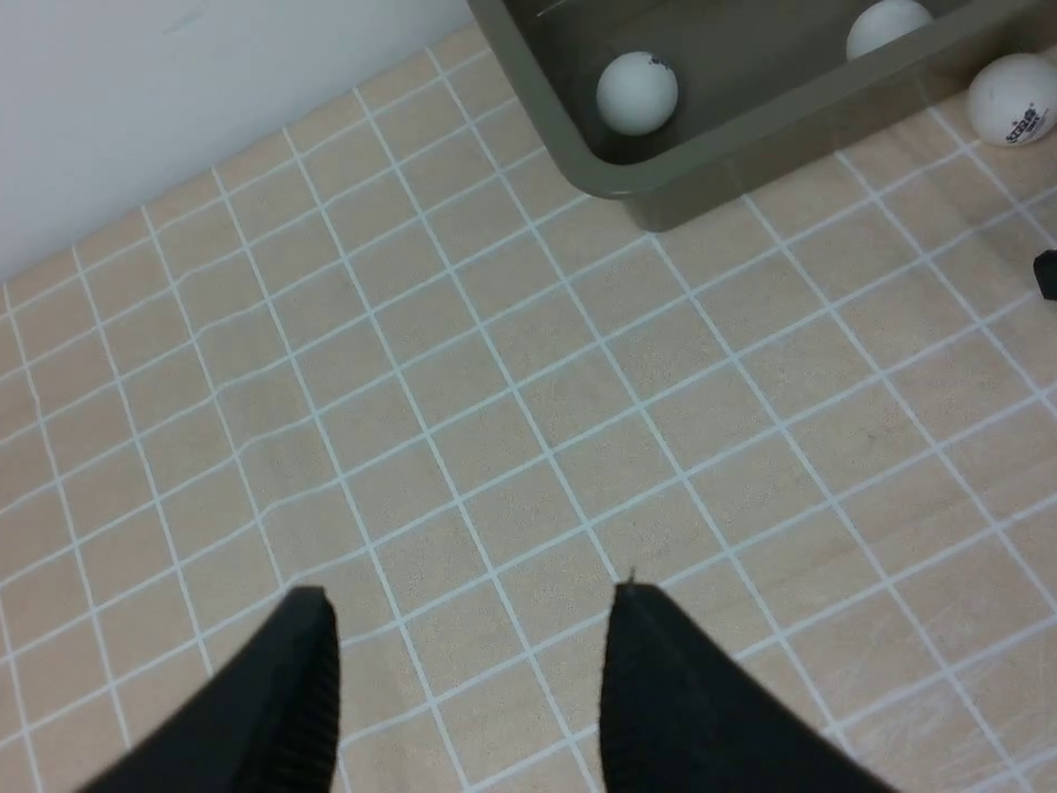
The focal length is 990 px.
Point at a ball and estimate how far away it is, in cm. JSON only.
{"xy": [636, 91], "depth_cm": 48.6}
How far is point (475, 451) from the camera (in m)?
0.48
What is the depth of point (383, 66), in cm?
59.1
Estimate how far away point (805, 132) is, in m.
0.44
